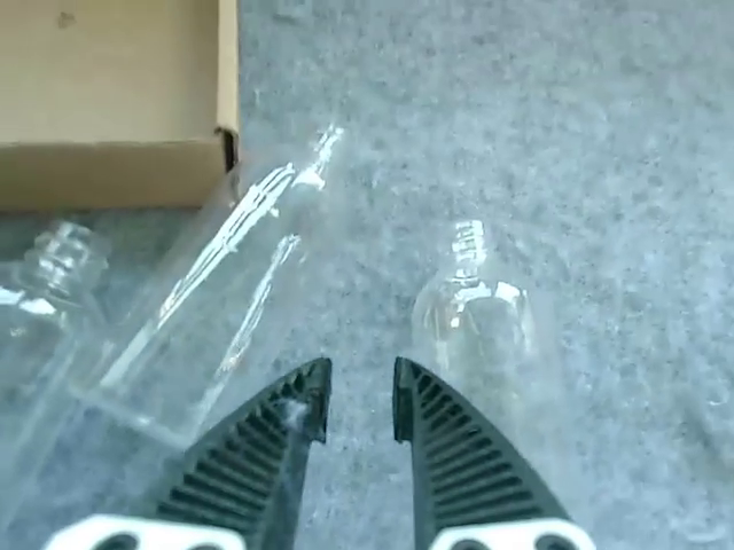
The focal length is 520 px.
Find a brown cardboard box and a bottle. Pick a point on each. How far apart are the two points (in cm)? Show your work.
Brown cardboard box: at (120, 114), depth ≈ 19.4 cm
Bottle: at (215, 309), depth ≈ 16.9 cm
Offset in the image plane ≈ 8.4 cm
Depth offset = 19.4 - 16.9 = 2.5 cm
Straight-line distance = sqrt(offset in the image plane^2 + depth offset^2) = sqrt(8.4^2 + 2.5^2) = 8.8 cm
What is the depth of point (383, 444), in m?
0.160
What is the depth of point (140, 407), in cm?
15.3
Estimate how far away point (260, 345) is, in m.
0.166
